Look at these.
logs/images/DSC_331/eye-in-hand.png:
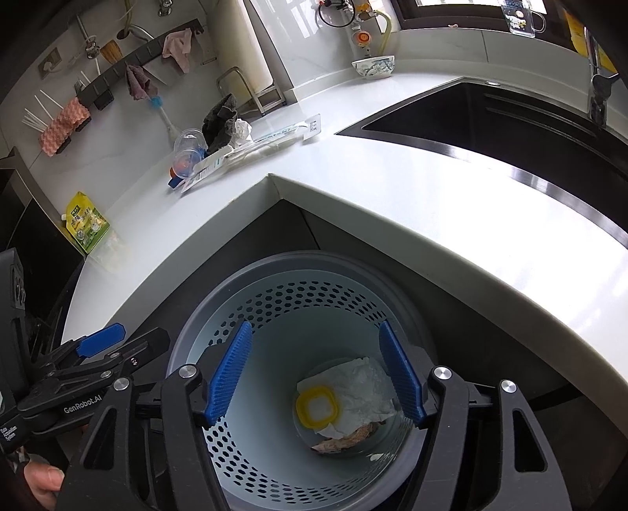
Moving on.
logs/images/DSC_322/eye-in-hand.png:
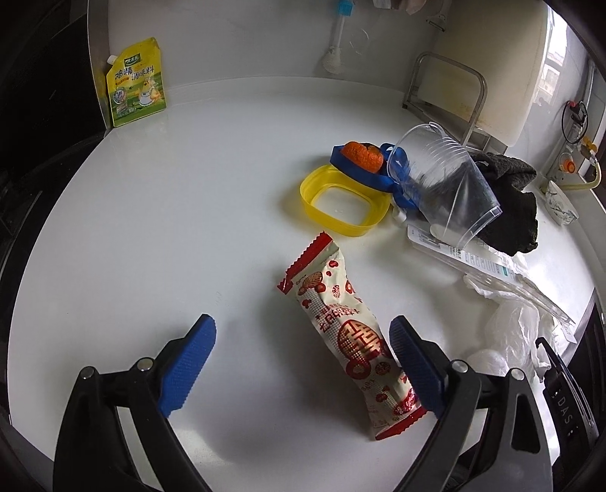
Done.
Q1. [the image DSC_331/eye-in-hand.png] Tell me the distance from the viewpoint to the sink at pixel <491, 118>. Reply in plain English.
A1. The image puts the sink at pixel <491, 118> at a depth of 33.3 centimeters.

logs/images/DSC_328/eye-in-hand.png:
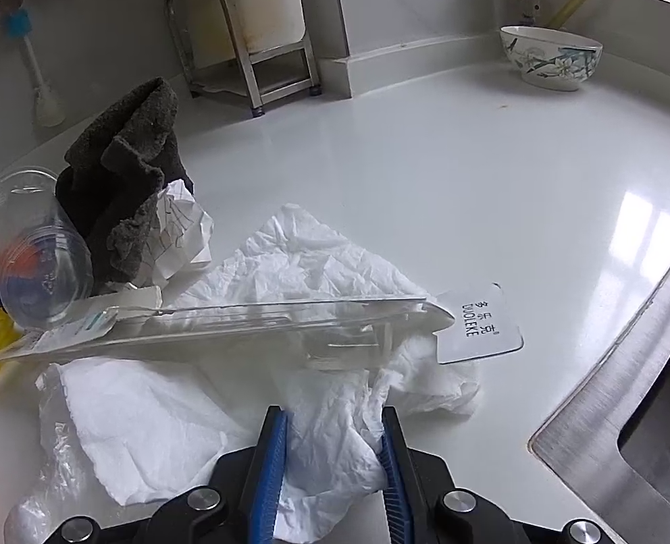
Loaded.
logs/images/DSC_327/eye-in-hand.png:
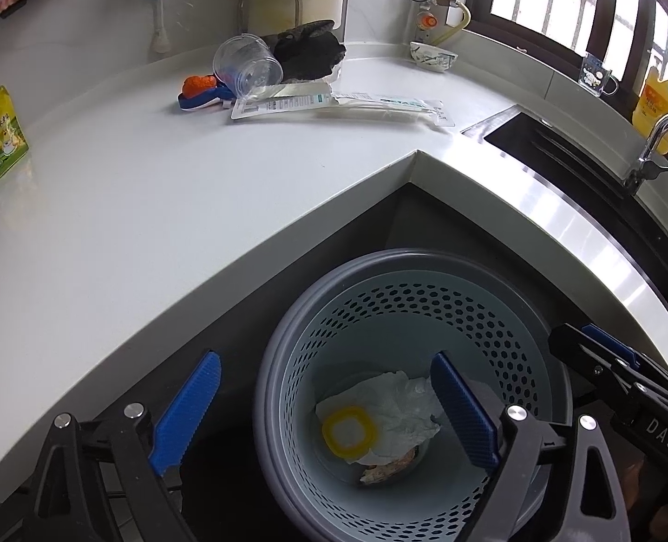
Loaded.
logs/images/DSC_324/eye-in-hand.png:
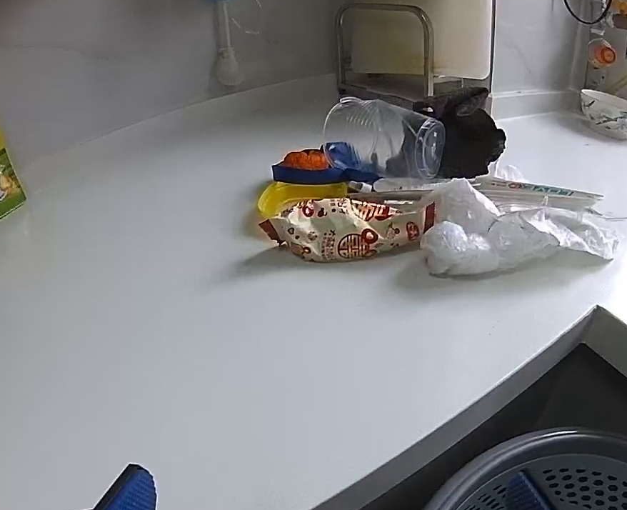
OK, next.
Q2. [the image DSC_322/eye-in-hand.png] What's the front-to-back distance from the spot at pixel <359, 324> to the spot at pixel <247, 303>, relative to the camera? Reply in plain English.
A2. Relative to the camera, the spot at pixel <247, 303> is deeper than the spot at pixel <359, 324> by 3.6 centimeters.

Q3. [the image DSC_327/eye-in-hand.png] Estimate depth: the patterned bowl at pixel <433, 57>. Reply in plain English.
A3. The patterned bowl at pixel <433, 57> has a depth from the camera of 47.8 centimeters.

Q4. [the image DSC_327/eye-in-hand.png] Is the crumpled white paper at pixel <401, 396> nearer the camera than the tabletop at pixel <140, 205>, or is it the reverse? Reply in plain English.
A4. When the crumpled white paper at pixel <401, 396> and the tabletop at pixel <140, 205> are compared by distance to the camera, the closer is the tabletop.

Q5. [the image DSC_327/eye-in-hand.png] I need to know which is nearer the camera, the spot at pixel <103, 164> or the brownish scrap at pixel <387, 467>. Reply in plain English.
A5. When the spot at pixel <103, 164> and the brownish scrap at pixel <387, 467> are compared by distance to the camera, the closer is the spot at pixel <103, 164>.

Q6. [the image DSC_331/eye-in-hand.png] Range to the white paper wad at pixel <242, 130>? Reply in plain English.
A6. The estimated depth of the white paper wad at pixel <242, 130> from the camera is 32.4 centimeters.

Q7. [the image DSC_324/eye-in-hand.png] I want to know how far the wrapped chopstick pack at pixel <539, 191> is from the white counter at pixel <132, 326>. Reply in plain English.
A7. The 3D distance between the wrapped chopstick pack at pixel <539, 191> and the white counter at pixel <132, 326> comes to 31.7 centimeters.

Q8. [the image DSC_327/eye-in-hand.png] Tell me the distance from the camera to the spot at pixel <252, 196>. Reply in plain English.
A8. The image puts the spot at pixel <252, 196> at a depth of 17.1 centimeters.

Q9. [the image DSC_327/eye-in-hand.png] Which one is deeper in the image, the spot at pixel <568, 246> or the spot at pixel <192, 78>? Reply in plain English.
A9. Comparing the spot at pixel <192, 78> with the spot at pixel <568, 246>, the object at greater depth is the spot at pixel <192, 78>.

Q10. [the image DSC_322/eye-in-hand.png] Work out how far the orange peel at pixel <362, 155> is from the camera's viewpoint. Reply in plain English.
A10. From where the picture was taken, the orange peel at pixel <362, 155> is about 20.1 centimeters away.

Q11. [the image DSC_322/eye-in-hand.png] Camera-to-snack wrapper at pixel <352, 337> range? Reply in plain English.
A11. The z-distance from the camera to the snack wrapper at pixel <352, 337> is 10.0 centimeters.

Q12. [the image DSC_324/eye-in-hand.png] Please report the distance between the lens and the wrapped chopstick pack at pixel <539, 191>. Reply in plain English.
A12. The wrapped chopstick pack at pixel <539, 191> lies at roughly 31.2 centimeters from the camera.

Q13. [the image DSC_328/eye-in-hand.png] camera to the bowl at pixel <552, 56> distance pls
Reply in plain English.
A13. Seen from the camera, the bowl at pixel <552, 56> lies at a depth of 33.8 centimeters.

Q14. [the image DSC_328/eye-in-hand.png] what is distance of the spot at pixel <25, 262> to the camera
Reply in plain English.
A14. From the lens, the spot at pixel <25, 262> is about 15.1 centimeters away.

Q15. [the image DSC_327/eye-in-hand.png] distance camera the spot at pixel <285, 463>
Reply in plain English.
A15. Measured from the camera, the spot at pixel <285, 463> is 14.0 centimeters away.

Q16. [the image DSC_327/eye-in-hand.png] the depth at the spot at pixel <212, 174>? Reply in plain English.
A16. From where the picture was taken, the spot at pixel <212, 174> is about 18.5 centimeters away.

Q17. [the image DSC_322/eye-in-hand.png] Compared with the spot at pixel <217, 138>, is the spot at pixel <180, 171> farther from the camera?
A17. no

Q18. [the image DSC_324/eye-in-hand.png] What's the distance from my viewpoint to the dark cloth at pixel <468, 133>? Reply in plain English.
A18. The camera is separated from the dark cloth at pixel <468, 133> by 34.6 centimeters.

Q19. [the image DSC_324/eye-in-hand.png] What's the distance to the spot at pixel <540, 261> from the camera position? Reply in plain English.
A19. The camera sees the spot at pixel <540, 261> at a depth of 30.2 centimeters.

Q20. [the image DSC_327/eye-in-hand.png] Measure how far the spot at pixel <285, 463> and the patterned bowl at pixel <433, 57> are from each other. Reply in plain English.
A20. Between the spot at pixel <285, 463> and the patterned bowl at pixel <433, 57>, the distance is 73.1 centimeters.

